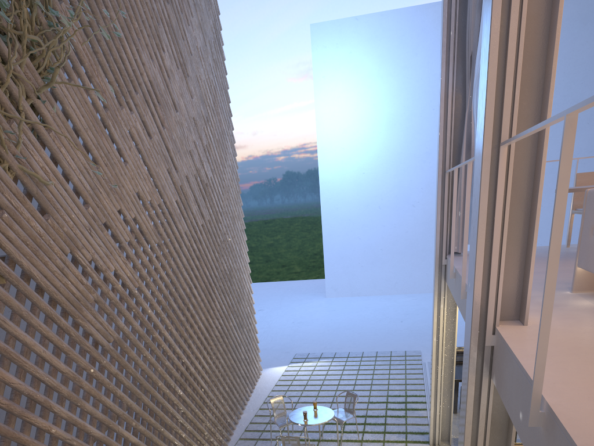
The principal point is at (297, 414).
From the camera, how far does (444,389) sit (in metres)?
3.53

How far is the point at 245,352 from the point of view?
4.75 m

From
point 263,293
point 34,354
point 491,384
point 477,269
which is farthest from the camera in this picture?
point 263,293

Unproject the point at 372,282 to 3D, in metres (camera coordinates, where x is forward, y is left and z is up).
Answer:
(9.28, -1.46, 2.58)

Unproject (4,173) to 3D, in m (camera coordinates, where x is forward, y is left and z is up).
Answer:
(1.48, 0.91, 0.75)

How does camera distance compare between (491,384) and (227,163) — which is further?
(227,163)

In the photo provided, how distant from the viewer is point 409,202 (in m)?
8.58

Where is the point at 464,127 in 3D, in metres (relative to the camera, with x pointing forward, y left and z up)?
(2.71, -0.95, 1.63)

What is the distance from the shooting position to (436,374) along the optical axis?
11.3 ft

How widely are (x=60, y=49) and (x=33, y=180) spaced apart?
0.61 m

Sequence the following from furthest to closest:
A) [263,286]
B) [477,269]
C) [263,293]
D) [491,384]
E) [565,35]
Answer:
[263,286]
[263,293]
[565,35]
[491,384]
[477,269]

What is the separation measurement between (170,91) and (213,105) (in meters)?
1.10

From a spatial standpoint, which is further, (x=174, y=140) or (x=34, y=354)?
(x=34, y=354)

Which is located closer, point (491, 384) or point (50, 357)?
point (491, 384)

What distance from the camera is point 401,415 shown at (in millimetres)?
4198

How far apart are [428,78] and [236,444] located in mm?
7373

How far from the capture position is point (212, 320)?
3.86 m

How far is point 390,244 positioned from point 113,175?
24.7ft

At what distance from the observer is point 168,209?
2894 millimetres

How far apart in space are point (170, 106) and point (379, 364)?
3.37 meters

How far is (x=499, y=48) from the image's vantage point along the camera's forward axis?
118cm

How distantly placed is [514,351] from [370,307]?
745 cm

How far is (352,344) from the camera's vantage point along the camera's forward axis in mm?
6388
